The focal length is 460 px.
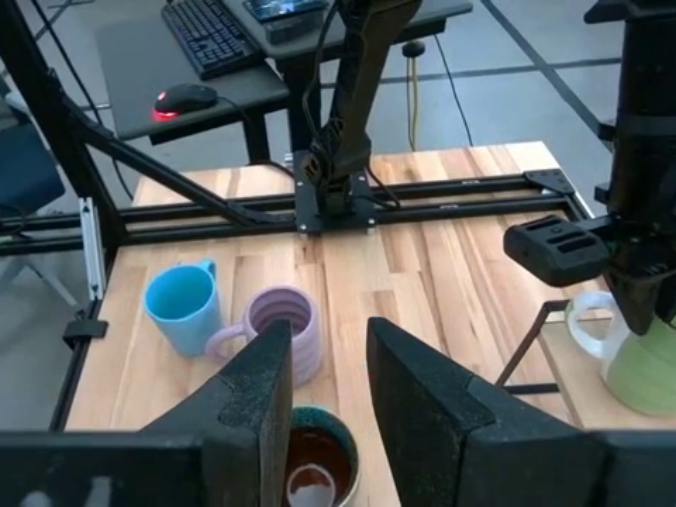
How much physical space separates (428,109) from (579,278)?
2.45 meters

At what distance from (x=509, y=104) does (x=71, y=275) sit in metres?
2.34

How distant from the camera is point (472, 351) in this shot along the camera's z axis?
23.48 inches

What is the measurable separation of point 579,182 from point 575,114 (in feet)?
1.88

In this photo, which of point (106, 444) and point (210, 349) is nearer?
point (106, 444)

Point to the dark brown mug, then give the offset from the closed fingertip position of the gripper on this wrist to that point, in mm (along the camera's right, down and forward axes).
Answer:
(316, 458), offset (-22, 194, 363)

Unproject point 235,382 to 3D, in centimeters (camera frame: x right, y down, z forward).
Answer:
(-1.6, 2.0, 7.0)

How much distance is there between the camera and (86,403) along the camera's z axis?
539mm

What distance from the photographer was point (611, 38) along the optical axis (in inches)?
121.53

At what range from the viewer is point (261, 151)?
158.5 centimetres

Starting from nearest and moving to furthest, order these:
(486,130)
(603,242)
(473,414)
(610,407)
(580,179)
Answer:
1. (473,414)
2. (603,242)
3. (610,407)
4. (580,179)
5. (486,130)

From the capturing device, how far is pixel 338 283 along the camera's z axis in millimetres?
669

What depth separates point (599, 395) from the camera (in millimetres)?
403

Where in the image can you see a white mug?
(583, 324)

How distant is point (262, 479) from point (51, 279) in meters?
1.87

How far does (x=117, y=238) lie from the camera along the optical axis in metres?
0.71

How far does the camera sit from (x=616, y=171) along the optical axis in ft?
0.96

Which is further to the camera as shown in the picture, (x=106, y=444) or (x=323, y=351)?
(x=323, y=351)

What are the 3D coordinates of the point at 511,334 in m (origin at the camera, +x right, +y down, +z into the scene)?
(0.222, 0.105, 0.615)
